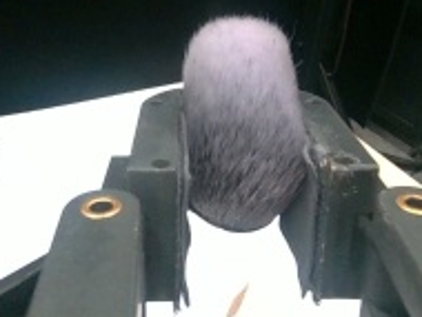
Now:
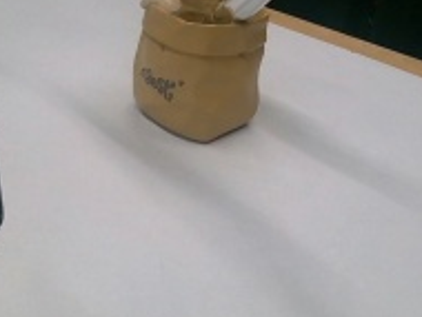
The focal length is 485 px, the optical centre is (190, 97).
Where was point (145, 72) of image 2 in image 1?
out of view
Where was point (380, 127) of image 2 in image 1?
out of view
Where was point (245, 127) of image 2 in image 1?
out of view
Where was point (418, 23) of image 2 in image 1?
out of view
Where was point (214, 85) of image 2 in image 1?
out of view
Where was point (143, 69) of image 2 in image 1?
out of view
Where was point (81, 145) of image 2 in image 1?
out of view
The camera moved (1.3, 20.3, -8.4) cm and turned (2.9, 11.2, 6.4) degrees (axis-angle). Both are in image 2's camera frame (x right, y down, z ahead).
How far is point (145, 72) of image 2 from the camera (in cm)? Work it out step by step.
In image 1: out of view, so can't triangulate
Depth: about 30.5 cm
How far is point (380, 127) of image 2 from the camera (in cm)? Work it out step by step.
In image 1: out of view, so can't triangulate
Depth: about 33.4 cm
